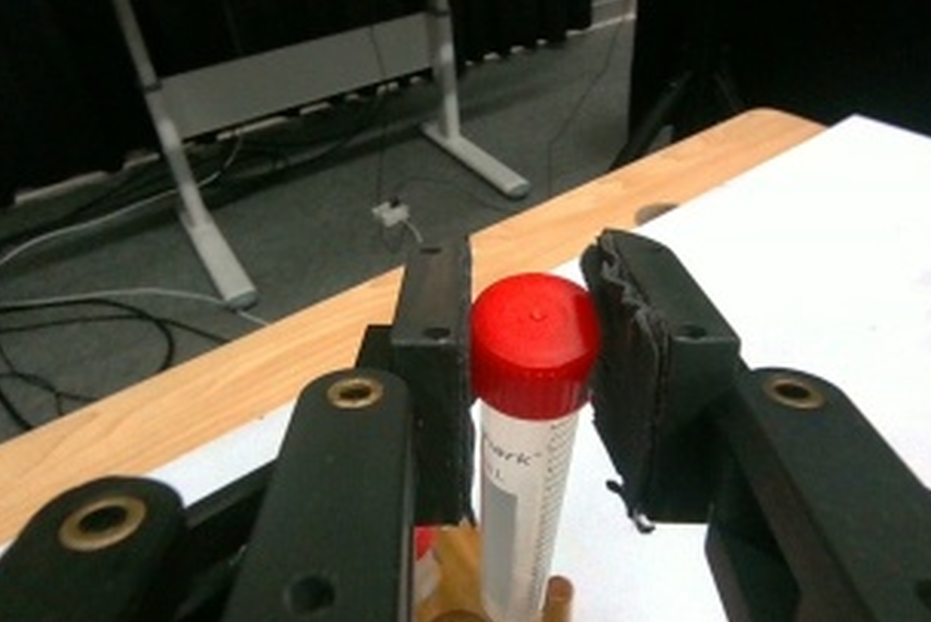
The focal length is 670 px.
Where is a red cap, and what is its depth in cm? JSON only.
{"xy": [531, 314], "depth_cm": 9.2}
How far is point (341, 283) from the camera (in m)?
1.47
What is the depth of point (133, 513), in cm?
5.9
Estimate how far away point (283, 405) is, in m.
0.38
